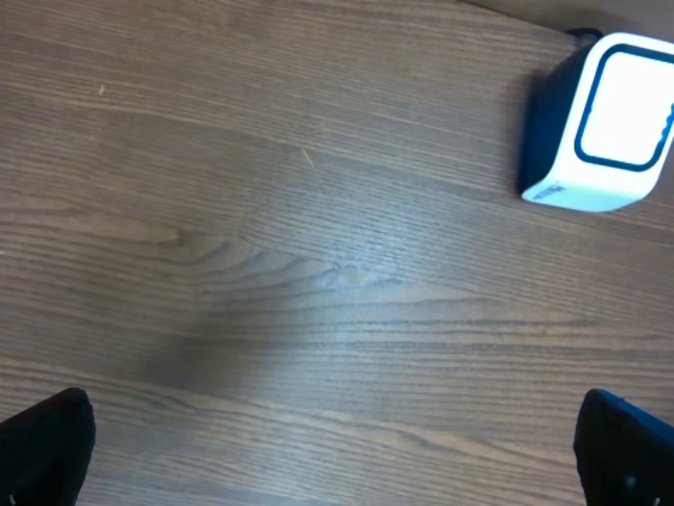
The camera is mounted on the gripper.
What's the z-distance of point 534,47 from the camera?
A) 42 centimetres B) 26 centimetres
A
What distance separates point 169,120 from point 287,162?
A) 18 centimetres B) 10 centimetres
B
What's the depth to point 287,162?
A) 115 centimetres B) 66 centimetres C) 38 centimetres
C
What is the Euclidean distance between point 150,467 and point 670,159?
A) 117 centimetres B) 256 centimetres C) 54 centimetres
C
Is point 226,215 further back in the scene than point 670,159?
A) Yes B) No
B
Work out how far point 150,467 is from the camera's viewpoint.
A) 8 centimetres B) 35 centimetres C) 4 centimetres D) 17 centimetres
B
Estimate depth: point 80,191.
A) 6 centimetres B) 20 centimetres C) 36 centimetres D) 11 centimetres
C
